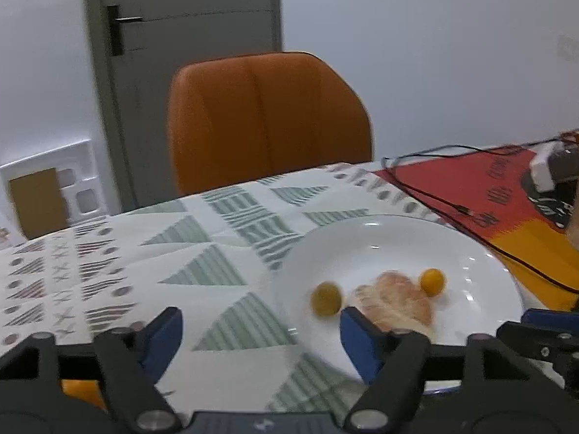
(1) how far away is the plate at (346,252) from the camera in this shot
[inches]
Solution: About 13.2 in from the camera.
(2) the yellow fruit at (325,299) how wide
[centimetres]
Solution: Maybe 2.5 cm.
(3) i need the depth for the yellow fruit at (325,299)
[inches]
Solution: Approximately 10.6 in.
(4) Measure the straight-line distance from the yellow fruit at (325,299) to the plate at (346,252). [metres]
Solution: Around 0.079 m, point to point.
